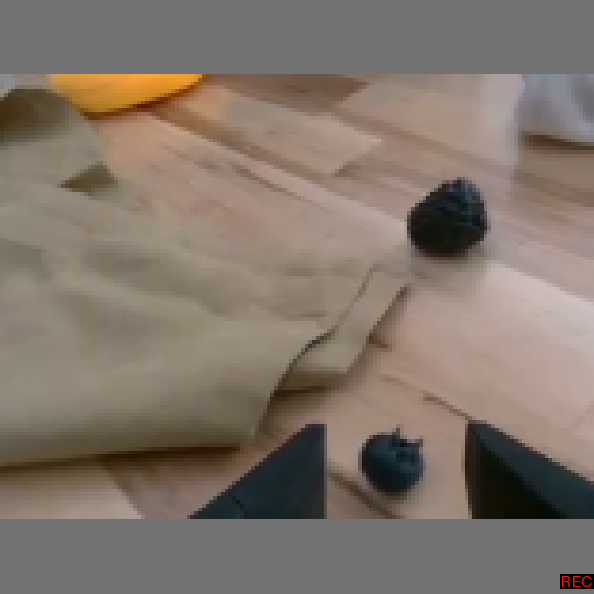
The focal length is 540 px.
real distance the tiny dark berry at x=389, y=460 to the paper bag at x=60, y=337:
12.4 centimetres
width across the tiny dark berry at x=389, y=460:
1.5 centimetres
